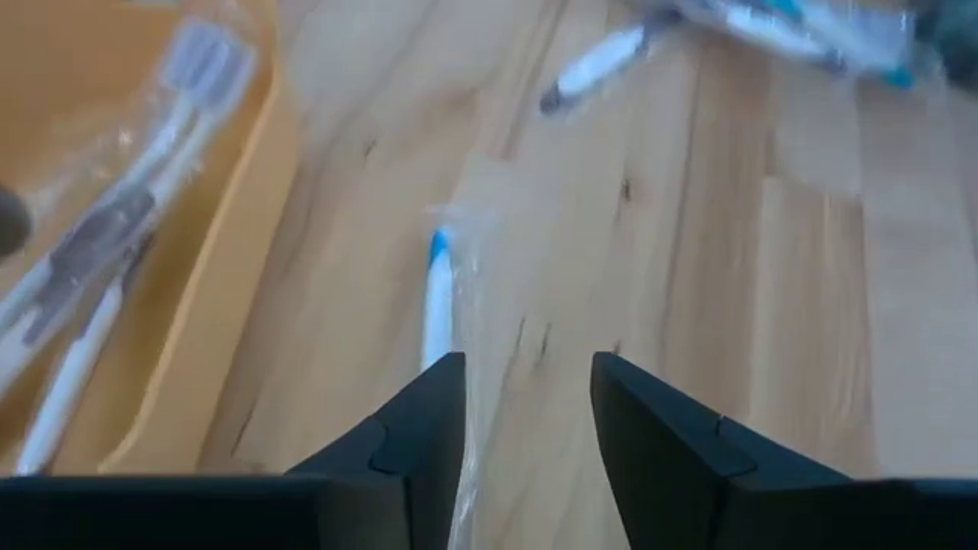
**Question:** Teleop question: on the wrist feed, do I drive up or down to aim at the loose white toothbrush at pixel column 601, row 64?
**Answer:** Shift up.

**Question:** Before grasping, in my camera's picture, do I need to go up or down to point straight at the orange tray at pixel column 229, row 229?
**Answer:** In the picture, up.

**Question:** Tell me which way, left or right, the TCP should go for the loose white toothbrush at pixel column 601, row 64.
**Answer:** I'd say right.

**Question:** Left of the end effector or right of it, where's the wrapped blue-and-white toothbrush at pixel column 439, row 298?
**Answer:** Should be left.

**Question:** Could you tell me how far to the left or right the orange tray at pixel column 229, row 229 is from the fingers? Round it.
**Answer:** Probably 9 cm to the left.

